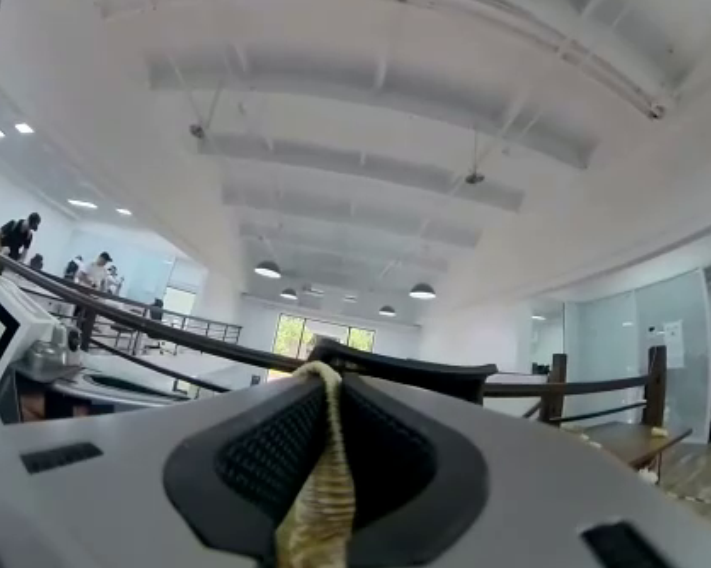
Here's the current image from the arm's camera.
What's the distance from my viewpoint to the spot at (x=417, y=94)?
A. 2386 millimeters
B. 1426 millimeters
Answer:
A. 2386 millimeters
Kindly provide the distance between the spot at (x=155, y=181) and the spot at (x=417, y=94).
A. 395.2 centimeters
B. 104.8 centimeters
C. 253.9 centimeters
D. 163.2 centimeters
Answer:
A. 395.2 centimeters
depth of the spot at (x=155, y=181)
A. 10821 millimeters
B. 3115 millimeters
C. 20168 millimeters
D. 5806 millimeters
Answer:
B. 3115 millimeters
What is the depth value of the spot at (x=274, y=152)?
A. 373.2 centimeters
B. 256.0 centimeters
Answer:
A. 373.2 centimeters
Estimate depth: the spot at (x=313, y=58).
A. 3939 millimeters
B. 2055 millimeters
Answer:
B. 2055 millimeters
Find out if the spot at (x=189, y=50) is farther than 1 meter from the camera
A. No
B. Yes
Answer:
B. Yes
